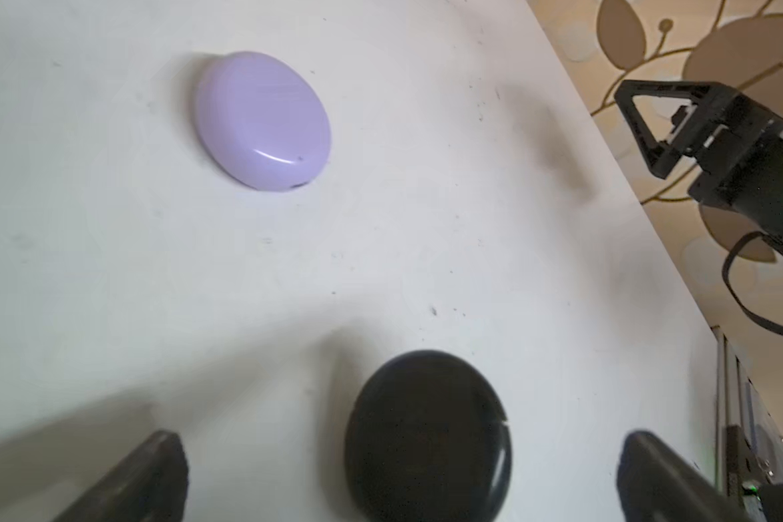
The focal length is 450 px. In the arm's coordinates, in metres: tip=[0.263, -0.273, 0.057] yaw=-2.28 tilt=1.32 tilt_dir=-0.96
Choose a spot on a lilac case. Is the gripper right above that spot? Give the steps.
Lilac case: at (261, 120)
Where the gripper would land: (277, 502)
Gap right in the image: about -0.042 m
Gap up in the image: about 0.092 m
Image right, in the arm's axes = (cos(yaw), sin(yaw)) = (cos(-2.28), sin(-2.28)) = (-0.651, -0.759)
Image up, in the arm's axes = (-sin(yaw), cos(yaw)) = (0.759, -0.651)
Move = gap right * image right + gap up * image up = -0.042 * (-0.651, -0.759) + 0.092 * (0.759, -0.651) = (0.097, -0.028) m
Target = tip + move = (0.263, -0.273) + (0.097, -0.028) = (0.360, -0.301) m
Distance to move = sqrt(0.097^2 + (-0.028)^2) = 0.101 m
Lined up (within 0.02 m)? 0.101 >= 0.02, so no
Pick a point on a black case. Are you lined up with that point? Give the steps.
Black case: at (428, 450)
Where the gripper would land: (277, 502)
Gap right in the image: about 0.026 m
Gap up in the image: about 0.009 m
Image right, in the arm's axes = (cos(yaw), sin(yaw)) = (cos(-2.28), sin(-2.28)) = (-0.651, -0.759)
Image up, in the arm's axes = (-sin(yaw), cos(yaw)) = (0.759, -0.651)
Move = gap right * image right + gap up * image up = 0.026 * (-0.651, -0.759) + 0.009 * (0.759, -0.651) = (-0.010, -0.026) m
Target = tip + move = (0.263, -0.273) + (-0.010, -0.026) = (0.253, -0.299) m
Distance to move = sqrt((-0.010)^2 + (-0.026)^2) = 0.028 m
Lined up (within 0.02 m)? 0.028 >= 0.02, so no
